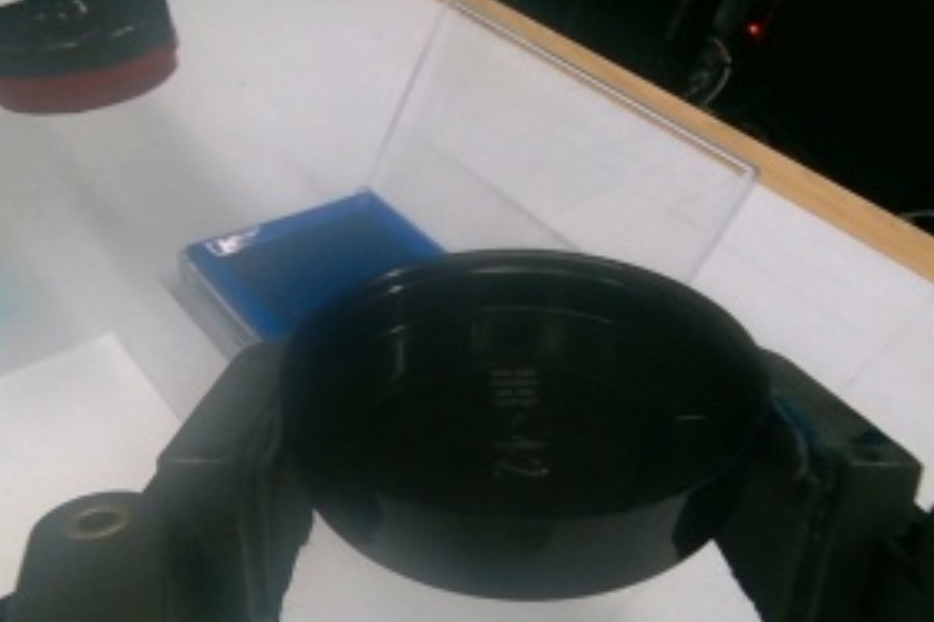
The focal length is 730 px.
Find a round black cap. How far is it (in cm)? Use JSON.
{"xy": [523, 417], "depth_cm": 10.8}
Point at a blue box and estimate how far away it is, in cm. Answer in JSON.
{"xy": [297, 261], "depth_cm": 26.7}
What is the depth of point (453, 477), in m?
0.096
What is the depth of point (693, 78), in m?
1.710
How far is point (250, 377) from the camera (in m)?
0.089
